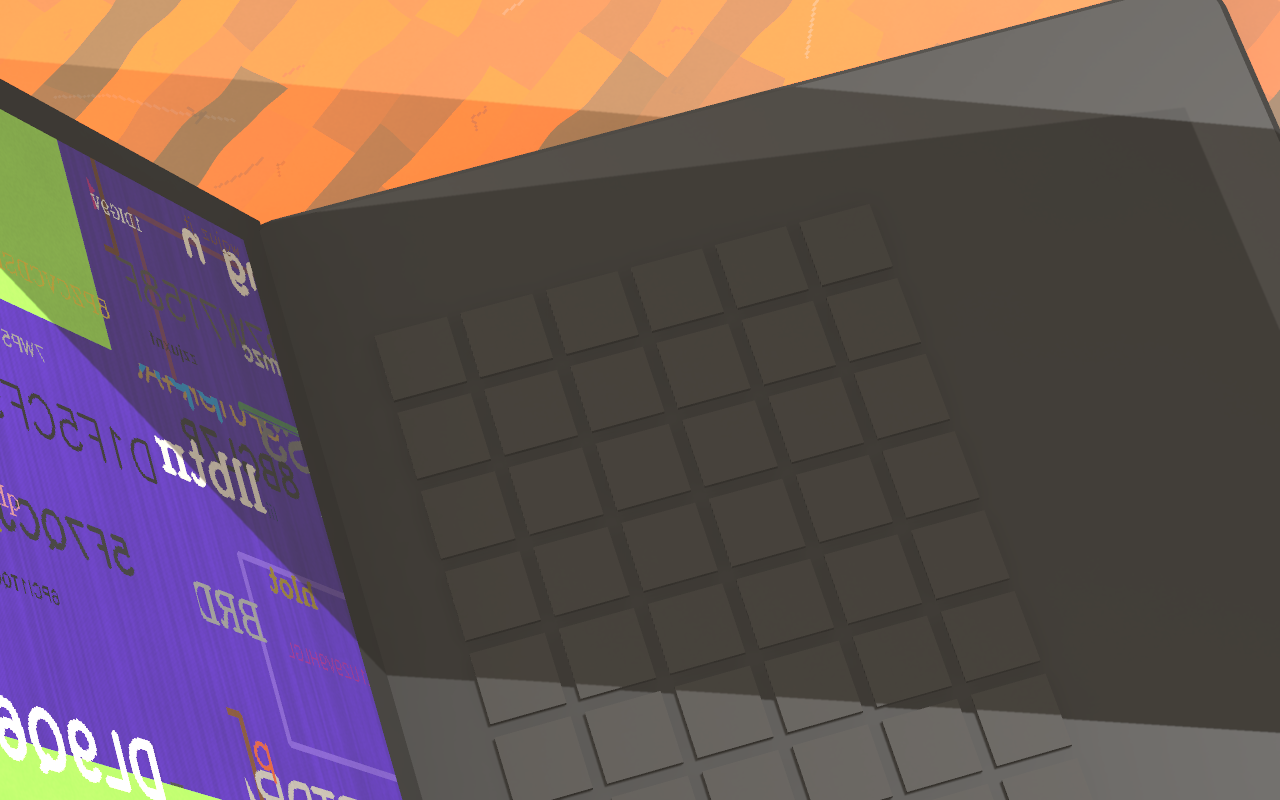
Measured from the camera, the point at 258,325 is 73.8 cm away.
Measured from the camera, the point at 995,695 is 71.3 cm away.
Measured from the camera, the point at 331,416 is 74.3 cm away.
